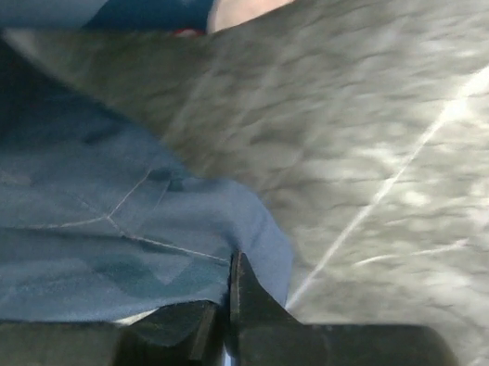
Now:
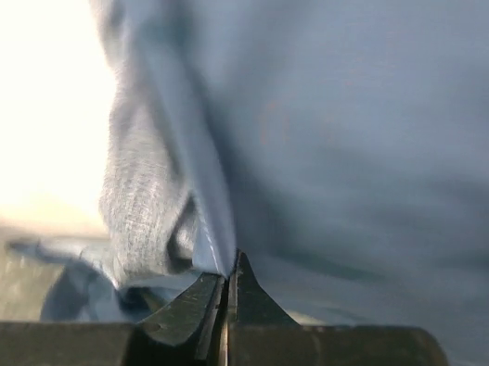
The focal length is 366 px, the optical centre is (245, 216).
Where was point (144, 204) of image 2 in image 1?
out of view
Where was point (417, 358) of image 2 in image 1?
on the gripper
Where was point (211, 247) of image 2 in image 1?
moved
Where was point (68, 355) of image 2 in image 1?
on the gripper
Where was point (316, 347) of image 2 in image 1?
on the gripper
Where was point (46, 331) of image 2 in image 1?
on the gripper
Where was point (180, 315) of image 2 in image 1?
on the gripper
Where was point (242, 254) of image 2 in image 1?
on the gripper
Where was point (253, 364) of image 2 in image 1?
on the gripper
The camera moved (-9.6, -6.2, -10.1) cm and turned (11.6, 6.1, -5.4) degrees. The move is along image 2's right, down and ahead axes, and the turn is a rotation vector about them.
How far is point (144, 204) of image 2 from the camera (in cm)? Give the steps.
In image 1: out of view, so can't triangulate
Depth by eye ≈ 15.2 cm
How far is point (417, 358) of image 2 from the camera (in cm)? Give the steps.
In image 1: it moves with the camera, so can't triangulate
Depth by eye ≈ 3.2 cm
